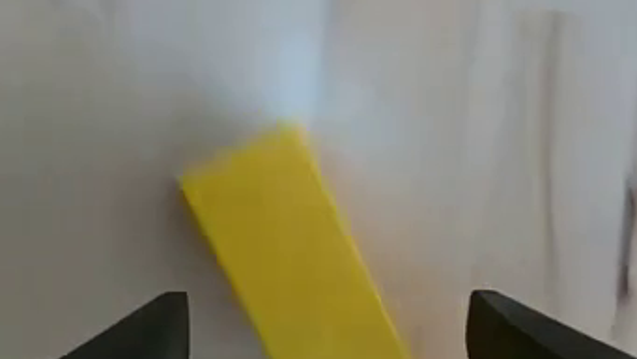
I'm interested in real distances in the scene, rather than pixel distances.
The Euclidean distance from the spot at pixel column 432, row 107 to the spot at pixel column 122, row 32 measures 6.9 centimetres.
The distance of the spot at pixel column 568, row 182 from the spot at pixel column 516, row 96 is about 2.4 centimetres.
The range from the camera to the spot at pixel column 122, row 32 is 12.4 centimetres.
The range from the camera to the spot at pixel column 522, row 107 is 14.4 centimetres.
